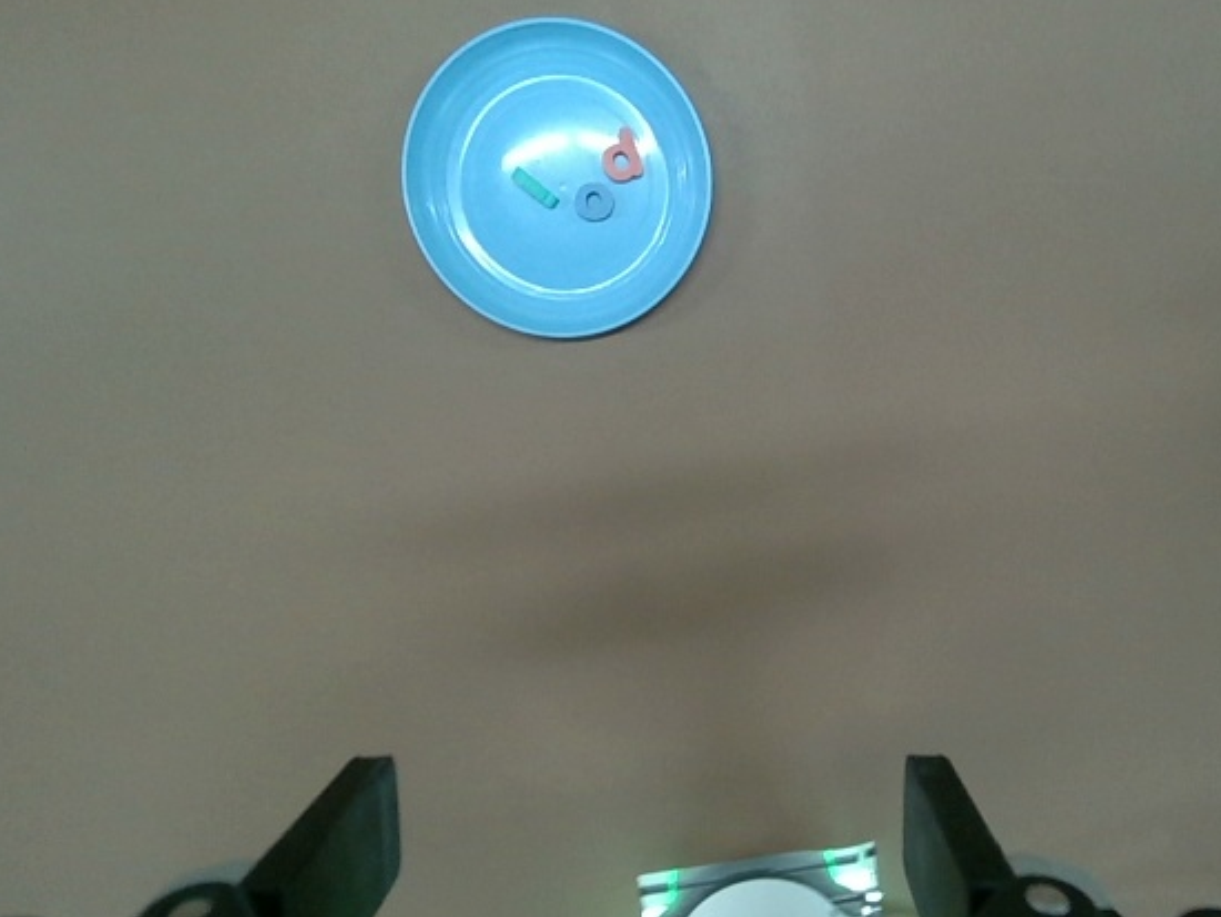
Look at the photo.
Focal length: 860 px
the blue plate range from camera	0.579 meters
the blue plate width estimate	0.201 meters
